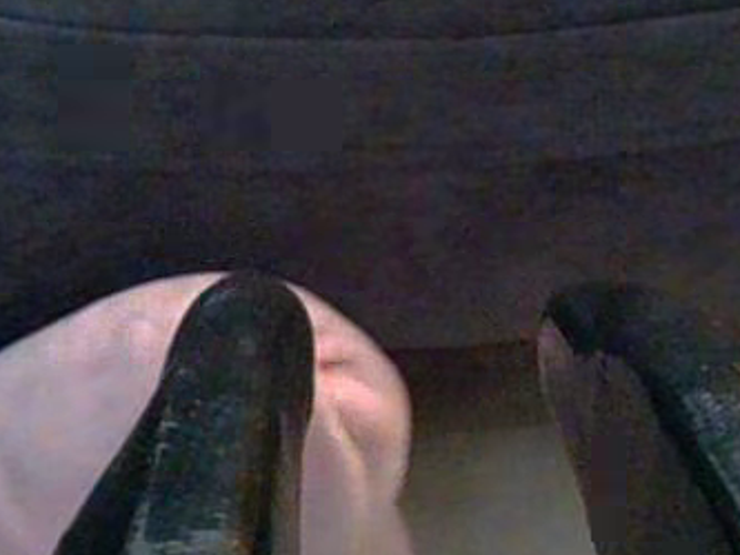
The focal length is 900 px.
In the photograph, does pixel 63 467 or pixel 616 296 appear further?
pixel 63 467

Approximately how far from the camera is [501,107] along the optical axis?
0.906 feet

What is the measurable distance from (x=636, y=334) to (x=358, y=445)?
180mm

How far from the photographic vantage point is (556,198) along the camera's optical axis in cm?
30.0

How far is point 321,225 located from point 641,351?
0.754ft

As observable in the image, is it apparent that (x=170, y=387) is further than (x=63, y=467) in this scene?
No

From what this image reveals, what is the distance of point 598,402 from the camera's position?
0.271ft

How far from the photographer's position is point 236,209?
0.293m

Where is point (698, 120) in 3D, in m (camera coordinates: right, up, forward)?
(0.103, 0.049, 0.285)

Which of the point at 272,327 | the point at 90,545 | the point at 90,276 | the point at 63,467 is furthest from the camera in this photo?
the point at 90,276

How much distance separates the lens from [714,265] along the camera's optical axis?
331 mm

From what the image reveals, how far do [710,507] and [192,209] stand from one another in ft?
0.803

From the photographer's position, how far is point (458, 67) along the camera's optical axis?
0.268 metres

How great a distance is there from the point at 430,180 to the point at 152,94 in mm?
91

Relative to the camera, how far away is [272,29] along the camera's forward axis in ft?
0.847

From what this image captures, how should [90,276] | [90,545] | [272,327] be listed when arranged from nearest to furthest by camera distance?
[90,545], [272,327], [90,276]

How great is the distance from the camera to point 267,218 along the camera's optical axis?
296 mm

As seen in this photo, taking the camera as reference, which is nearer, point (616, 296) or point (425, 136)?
point (616, 296)

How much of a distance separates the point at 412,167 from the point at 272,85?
0.052 meters

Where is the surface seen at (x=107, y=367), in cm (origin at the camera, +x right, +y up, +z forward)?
(-7.0, -2.4, 23.5)

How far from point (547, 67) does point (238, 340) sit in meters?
0.213

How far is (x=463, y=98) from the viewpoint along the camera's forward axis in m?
0.273

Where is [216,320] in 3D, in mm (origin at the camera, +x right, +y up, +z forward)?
(-14, -4, 83)
